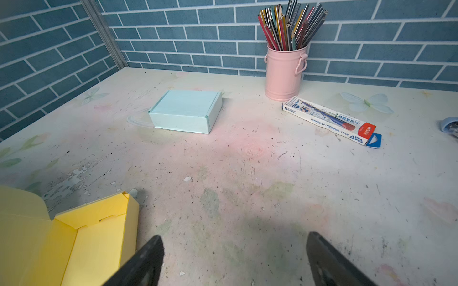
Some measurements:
**Is the pink cup supposed to come closer to the camera or go farther from the camera to get to the yellow paper box at (70, 250)?
Options: farther | closer**
closer

**Gripper needs clearance from the pink cup. Right or left?
Options: left | right**
left

**As pictured, is the yellow paper box at (70, 250) to the left or the right of the gripper fingers?
Options: left | right**
left

**In image coordinates, must the yellow paper box at (70, 250) move up or down to reach the pink cup?
Options: up | down**
up

